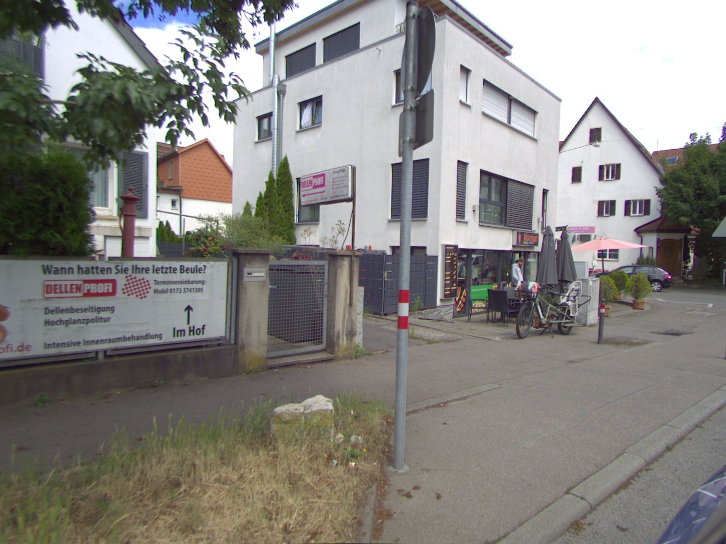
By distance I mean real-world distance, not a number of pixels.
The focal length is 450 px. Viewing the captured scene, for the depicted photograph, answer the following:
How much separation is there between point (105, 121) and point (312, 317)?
5282 mm

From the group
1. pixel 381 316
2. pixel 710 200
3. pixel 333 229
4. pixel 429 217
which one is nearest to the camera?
pixel 381 316

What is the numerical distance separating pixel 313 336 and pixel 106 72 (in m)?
5.78

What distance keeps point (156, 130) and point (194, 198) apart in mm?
29270

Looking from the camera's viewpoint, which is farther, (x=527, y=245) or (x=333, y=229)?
(x=527, y=245)

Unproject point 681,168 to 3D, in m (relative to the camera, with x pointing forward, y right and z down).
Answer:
(28.20, 19.57, -6.14)

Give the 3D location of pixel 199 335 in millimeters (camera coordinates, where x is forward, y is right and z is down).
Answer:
(5261, -1929, 720)

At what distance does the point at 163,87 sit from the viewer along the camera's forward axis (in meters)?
1.71

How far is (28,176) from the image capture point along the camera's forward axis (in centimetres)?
418

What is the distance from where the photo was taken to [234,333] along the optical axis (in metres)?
5.51

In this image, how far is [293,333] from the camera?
6.77 meters

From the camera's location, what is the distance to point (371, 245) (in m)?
13.9

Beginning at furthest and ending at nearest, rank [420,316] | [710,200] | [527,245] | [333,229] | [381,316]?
[710,200]
[527,245]
[333,229]
[420,316]
[381,316]

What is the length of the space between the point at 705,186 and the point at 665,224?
3.46 meters

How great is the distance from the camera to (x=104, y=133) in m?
1.77

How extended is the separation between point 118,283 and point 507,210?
13.9 metres

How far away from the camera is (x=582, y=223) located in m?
33.7

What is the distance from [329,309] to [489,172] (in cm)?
1031

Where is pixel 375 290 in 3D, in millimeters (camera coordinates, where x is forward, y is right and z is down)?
(11181, 301, 442)

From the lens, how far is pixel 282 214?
15.9 metres

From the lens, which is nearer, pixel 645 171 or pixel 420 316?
pixel 420 316

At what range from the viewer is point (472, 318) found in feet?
42.3

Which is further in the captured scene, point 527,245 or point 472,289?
point 527,245
